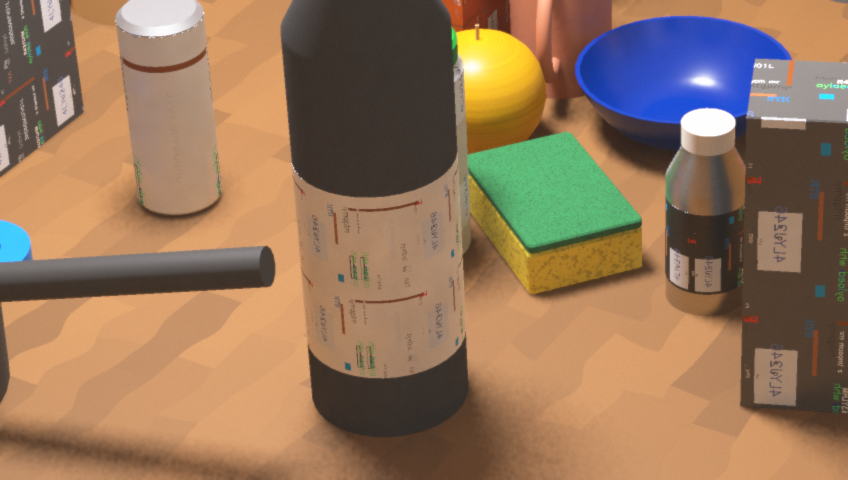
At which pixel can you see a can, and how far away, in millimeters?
[169,105], 1611 millimeters

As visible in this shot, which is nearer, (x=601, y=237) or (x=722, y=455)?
(x=722, y=455)

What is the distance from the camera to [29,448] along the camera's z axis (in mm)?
1468

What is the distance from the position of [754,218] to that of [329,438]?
0.26 m

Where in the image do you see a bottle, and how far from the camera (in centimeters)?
(705, 217), 150.6 centimeters

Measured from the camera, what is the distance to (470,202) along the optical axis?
1639mm

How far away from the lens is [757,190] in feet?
4.56

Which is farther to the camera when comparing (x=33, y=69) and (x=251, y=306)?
(x=33, y=69)

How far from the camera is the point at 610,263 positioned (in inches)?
62.03

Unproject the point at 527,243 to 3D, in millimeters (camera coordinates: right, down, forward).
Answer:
(60, 2, 1552)

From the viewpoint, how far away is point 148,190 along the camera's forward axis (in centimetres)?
165.1

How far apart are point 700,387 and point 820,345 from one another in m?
0.08

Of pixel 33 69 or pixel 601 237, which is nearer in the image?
pixel 601 237

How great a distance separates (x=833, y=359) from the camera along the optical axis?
1.44 metres

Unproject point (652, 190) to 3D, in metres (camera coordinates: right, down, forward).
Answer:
(0.142, -0.031, 1.660)

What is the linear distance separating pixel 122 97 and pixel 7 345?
11.27 inches

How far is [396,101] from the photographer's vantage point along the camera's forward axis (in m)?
1.35

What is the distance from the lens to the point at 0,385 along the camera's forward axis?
1.50 m

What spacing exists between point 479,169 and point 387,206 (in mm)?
249
